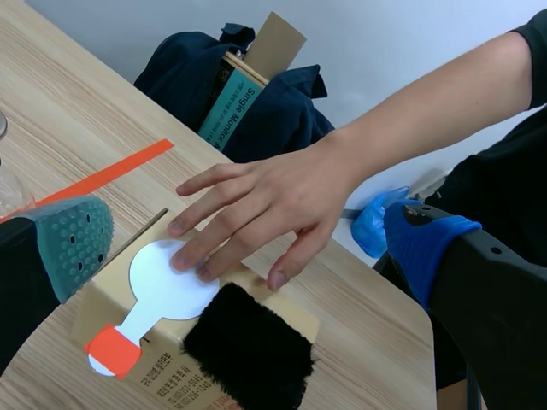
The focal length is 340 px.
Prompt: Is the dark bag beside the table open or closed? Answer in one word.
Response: Open

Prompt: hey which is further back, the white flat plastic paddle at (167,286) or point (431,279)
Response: the white flat plastic paddle at (167,286)

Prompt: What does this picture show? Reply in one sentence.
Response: A person's hand is touching a pale paddle-shaped piece on top of a cardboard box, with a gripper's two fingers at the sides of the view.

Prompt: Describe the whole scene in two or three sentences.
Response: A cardboard box sits on a light wood-grain table, with a flat pale paddle shape, an orange patch and a black furry patch on top of it. A bare arm reaches in from the right and its fingers rest on the round part of the paddle. A dark bag holding cardboard packaging is beyond the table edge, and a gripper's teal and blue tipped fingers show on either side.

